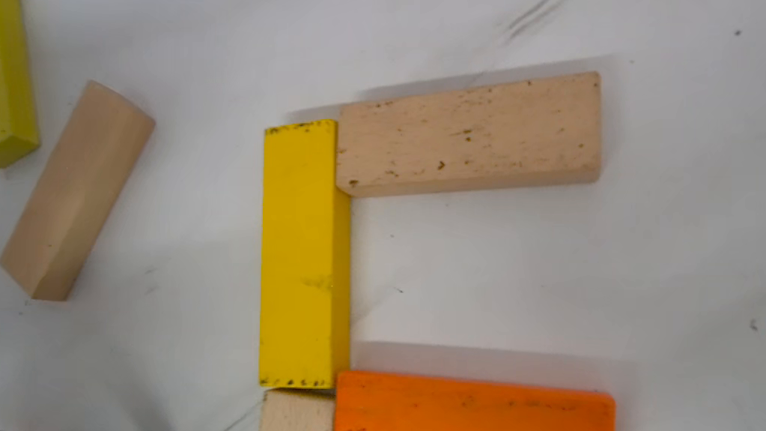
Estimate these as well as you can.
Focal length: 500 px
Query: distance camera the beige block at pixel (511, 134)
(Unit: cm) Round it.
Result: 16 centimeters
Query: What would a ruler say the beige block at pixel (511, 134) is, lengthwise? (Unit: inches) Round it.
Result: 3 inches
